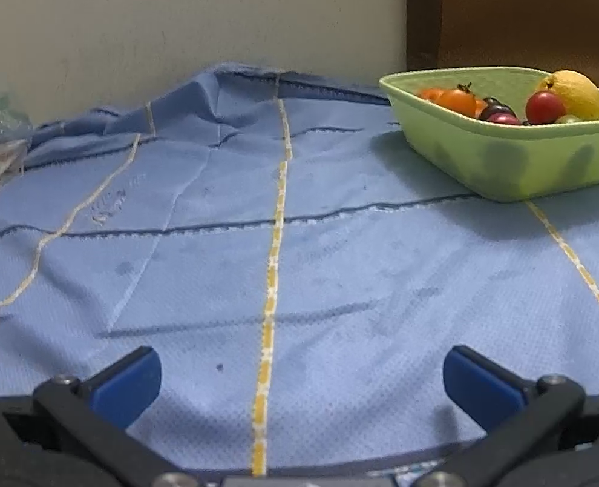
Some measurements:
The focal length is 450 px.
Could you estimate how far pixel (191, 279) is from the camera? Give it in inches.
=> around 8.6 in
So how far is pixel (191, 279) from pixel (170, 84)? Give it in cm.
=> around 33.7 cm
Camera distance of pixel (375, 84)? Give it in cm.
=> around 49.2 cm
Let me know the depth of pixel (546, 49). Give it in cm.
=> around 44.9 cm
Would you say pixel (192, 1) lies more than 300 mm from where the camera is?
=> yes
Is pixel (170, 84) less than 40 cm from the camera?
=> no
